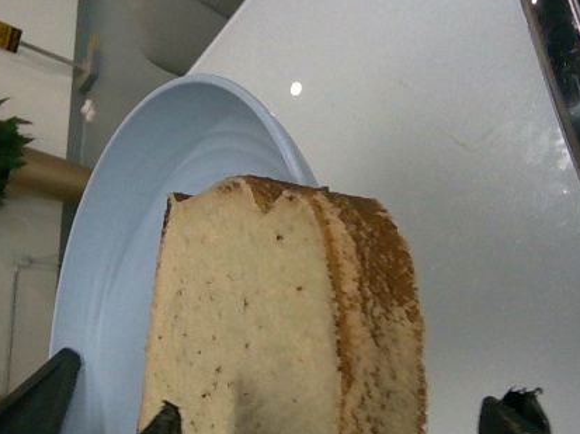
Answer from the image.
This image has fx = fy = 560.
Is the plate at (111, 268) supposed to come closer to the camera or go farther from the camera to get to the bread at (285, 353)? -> Closer.
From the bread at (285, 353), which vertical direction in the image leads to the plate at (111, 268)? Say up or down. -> Up.
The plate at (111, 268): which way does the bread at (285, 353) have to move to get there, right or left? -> Left.
